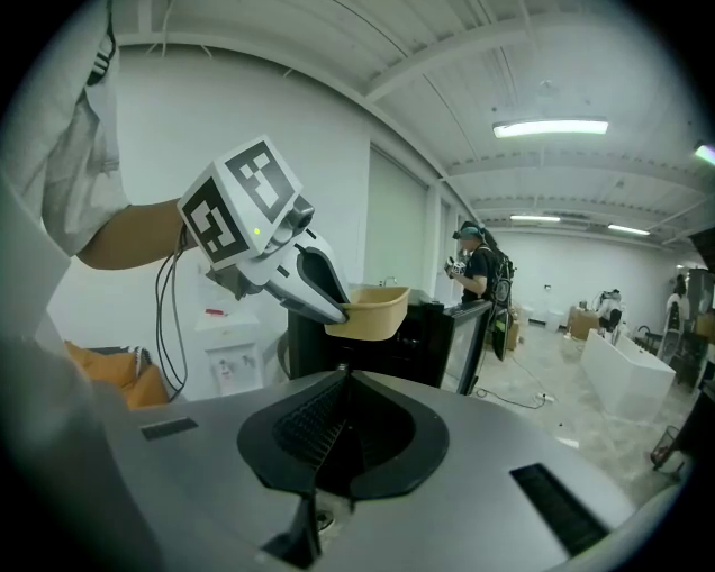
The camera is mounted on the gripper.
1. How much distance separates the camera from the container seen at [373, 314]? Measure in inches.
That's 7.6 inches.
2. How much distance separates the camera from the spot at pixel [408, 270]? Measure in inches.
That's 92.3 inches.
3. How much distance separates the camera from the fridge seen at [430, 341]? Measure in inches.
That's 12.2 inches.
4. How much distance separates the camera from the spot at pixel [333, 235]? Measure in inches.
That's 50.9 inches.
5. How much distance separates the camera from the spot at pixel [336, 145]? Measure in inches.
That's 45.8 inches.
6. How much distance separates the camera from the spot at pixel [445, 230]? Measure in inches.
That's 121.6 inches.
